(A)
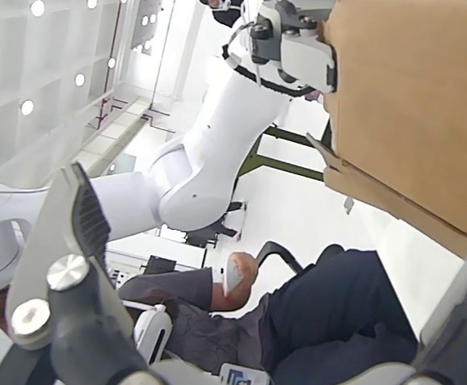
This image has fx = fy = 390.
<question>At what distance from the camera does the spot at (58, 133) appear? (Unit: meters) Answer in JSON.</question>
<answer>{"estimate_m": 6.51}</answer>
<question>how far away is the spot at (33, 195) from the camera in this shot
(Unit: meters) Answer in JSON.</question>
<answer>{"estimate_m": 0.52}</answer>
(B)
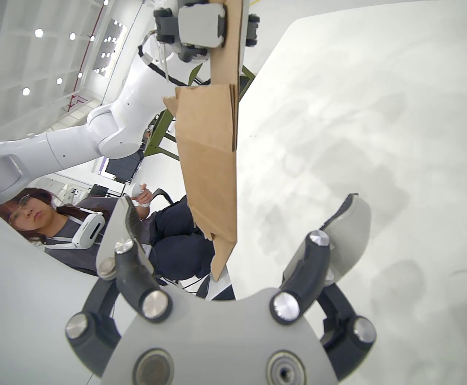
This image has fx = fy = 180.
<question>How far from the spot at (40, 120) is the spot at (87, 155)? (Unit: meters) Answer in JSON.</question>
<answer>{"estimate_m": 6.58}</answer>
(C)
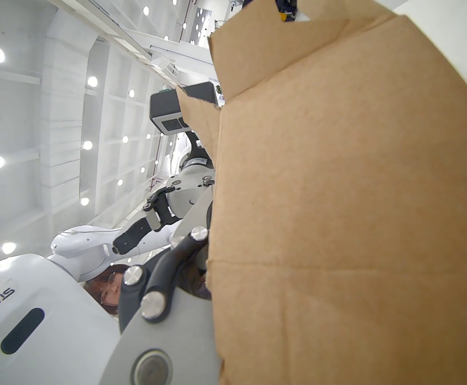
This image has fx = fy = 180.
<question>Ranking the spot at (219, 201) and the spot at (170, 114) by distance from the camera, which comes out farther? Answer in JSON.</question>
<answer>{"estimate": "spot at (170, 114)"}</answer>
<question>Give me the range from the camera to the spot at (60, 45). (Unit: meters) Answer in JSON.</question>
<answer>{"estimate_m": 2.99}</answer>
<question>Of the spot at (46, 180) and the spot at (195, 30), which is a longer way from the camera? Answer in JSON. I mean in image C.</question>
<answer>{"estimate": "spot at (195, 30)"}</answer>
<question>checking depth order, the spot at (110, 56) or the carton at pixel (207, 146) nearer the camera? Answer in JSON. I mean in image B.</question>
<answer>{"estimate": "carton at pixel (207, 146)"}</answer>
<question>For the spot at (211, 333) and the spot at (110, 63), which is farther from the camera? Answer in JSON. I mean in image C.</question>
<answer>{"estimate": "spot at (110, 63)"}</answer>
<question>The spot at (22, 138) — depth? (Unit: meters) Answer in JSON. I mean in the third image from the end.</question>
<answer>{"estimate_m": 6.08}</answer>
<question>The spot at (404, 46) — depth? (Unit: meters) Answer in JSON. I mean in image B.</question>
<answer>{"estimate_m": 0.23}</answer>
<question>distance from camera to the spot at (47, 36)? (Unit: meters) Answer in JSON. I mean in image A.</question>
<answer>{"estimate_m": 5.74}</answer>
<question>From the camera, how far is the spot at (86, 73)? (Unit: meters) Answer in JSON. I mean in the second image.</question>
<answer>{"estimate_m": 5.27}</answer>
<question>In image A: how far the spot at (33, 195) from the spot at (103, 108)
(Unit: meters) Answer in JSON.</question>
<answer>{"estimate_m": 7.19}</answer>
